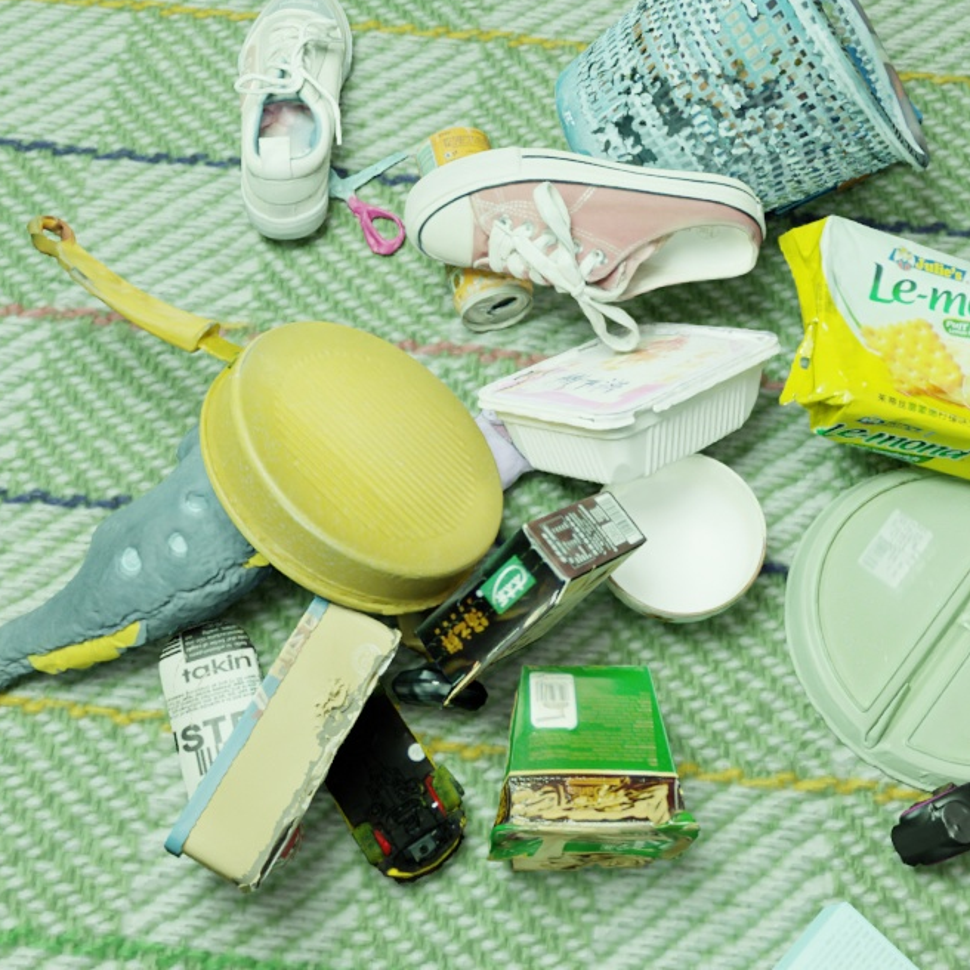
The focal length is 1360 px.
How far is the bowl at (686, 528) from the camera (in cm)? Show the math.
Edges: (691, 454), (691, 622)
True size ≈ 11.1 cm
Apparent size = 622 − 454 = 168 px
Distance from the camera = focal length × true size / apparent size = 1360 × 11.1 / 168 = 89.9 cm
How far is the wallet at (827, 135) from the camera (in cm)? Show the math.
Edges: (700, 140), (926, 140)
True size ≈ 17.3 cm
Apparent size = 926 − 700 = 226 px
Distance from the camera = focal length × true size / apparent size = 1360 × 17.3 / 226 = 104.1 cm
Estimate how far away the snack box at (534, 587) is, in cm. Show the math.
Edges: (409, 703), (616, 498)
True size ≈ 17.5 cm
Apparent size = √((616 − 409)² + (703 − 498)²) = 291 px
Distance from the camera = focal length × true size / apparent size = 1360 × 17.5 / 291 = 81.8 cm
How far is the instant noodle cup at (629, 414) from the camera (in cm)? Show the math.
Edges: (487, 435), (780, 351)
True size ≈ 20.1 cm
Apparent size = √((780 − 487)² + (435 − 351)²) = 305 px
Distance from the camera = focal length × true size / apparent size = 1360 × 20.1 / 305 = 89.6 cm
